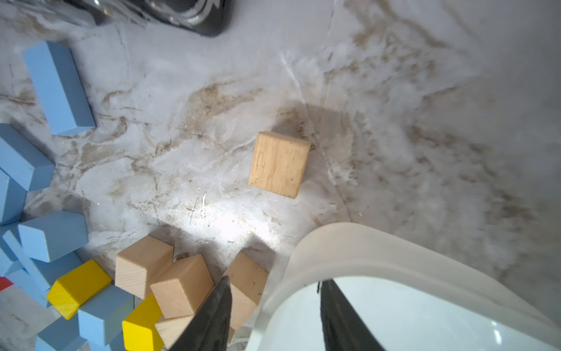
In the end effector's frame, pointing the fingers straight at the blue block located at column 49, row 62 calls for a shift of 171 mm to the left and 92 mm up.
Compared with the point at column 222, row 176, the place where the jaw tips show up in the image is lower.
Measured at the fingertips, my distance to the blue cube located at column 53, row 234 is 208 mm.
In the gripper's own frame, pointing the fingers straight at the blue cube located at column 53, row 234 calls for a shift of 195 mm to the left and 32 mm down.
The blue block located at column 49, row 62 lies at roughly 147 mm from the camera.
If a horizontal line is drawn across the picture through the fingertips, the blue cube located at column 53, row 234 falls above it.
